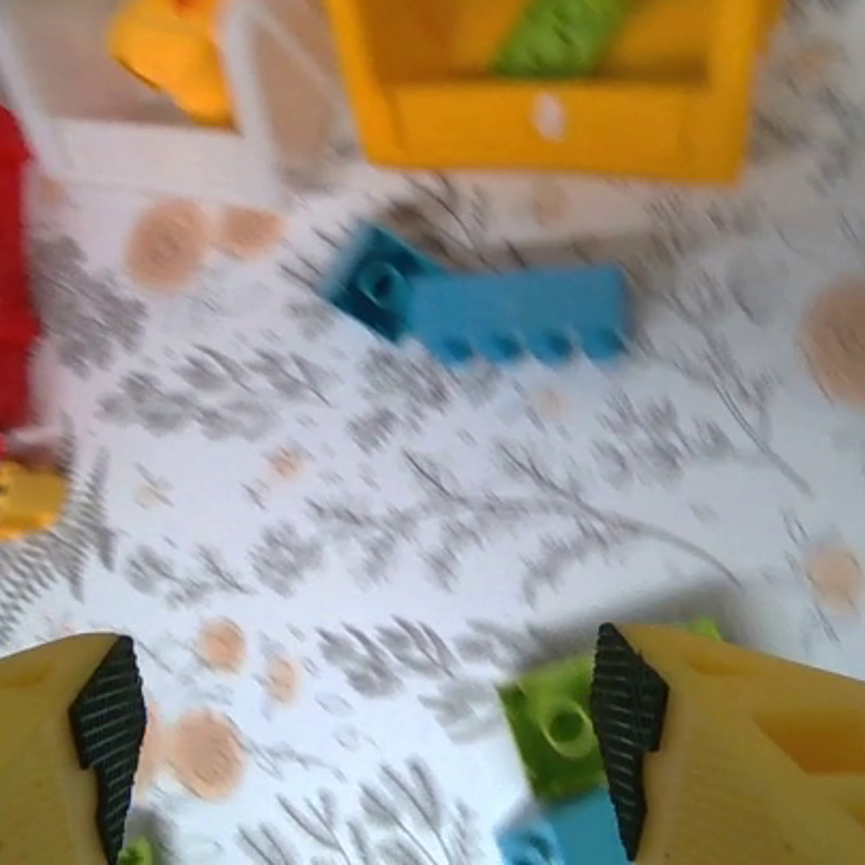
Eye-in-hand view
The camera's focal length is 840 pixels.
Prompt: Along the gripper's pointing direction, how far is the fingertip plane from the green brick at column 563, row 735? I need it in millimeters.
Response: 93 mm forward.

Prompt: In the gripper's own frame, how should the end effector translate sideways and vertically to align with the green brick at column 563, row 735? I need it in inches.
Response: Move 2.2 in to the right and 4.8 in down.

